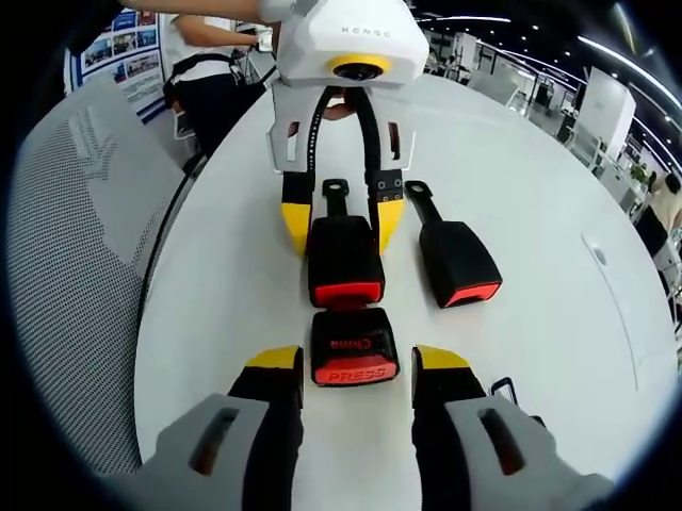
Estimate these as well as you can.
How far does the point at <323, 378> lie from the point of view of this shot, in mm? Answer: I'd say 108 mm.
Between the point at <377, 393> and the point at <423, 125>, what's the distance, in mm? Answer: ~441 mm
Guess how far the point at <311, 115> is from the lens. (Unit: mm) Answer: Looks like 122 mm.
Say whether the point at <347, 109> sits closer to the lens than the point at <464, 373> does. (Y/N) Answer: N
